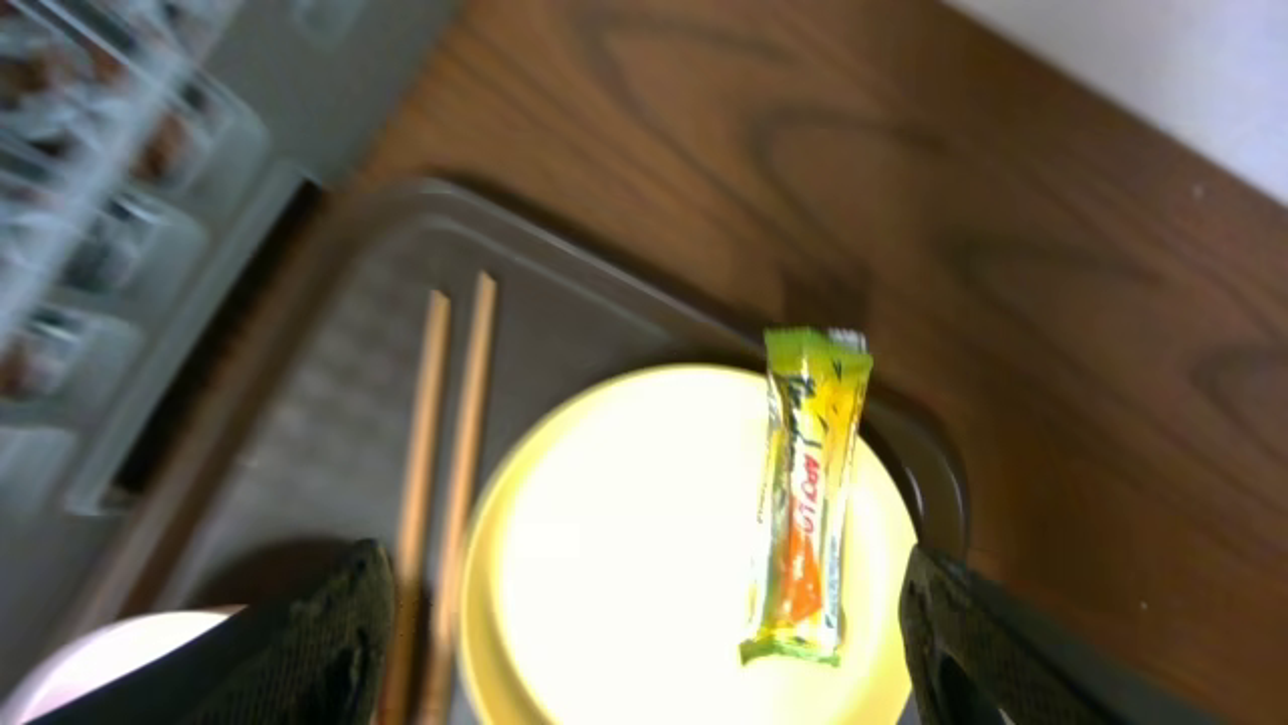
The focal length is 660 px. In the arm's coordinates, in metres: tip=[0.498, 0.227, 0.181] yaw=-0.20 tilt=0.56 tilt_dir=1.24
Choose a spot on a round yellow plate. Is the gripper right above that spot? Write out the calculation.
Round yellow plate: at (610, 534)
Where the gripper would land: (604, 494)
Error right in the picture ≈ 0.002 m
Error up in the picture ≈ -0.017 m
Picture right, in the arm's axes = (cos(yaw), sin(yaw)) = (cos(-0.20), sin(-0.20)) = (0.980, -0.199)
Picture up, in the arm's axes = (-sin(yaw), cos(yaw)) = (0.199, 0.980)
Move = error right × picture right + error up × picture up = 0.002 × (0.980, -0.199) + (-0.017) × (0.199, 0.980) = (-0.001, -0.017) m
New position = tip + move = (0.498, 0.227) + (-0.001, -0.017) = (0.497, 0.210) m
Distance to move = √((-0.001)² + (-0.017)²) = 0.017 m
Lined up (within 0.02 m)? 0.017 < 0.02, so yes
